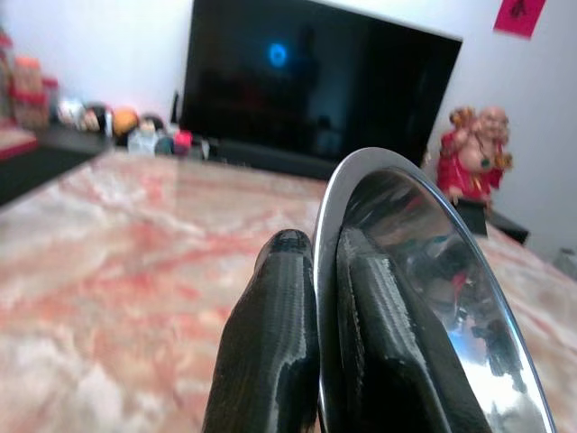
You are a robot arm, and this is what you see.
Question: how far past point (480, 265) is point (144, 192), depth-wise
A rough figure will do.
Answer: Measured from the camera, point (144, 192) sits behind point (480, 265) by 392 mm.

Question: how far past point (359, 319) is point (386, 193), depth-wise
A rough figure will do.
Answer: Measured from the camera, point (386, 193) sits behind point (359, 319) by 95 mm.

Question: how far past point (258, 274) is point (524, 264), depth-wise
A rough figure will do.
Answer: Measured from the camera, point (524, 264) sits behind point (258, 274) by 561 mm.

Question: Tell me the distance from the viewpoint to point (105, 171). A rough figure will do.
Answer: From the viewpoint of this photo, point (105, 171) is 650 mm away.

Question: Give me the direct distance from point (105, 171) to point (386, 193). A rough figure will do.
Answer: The straight-line distance between point (105, 171) and point (386, 193) is 622 mm.

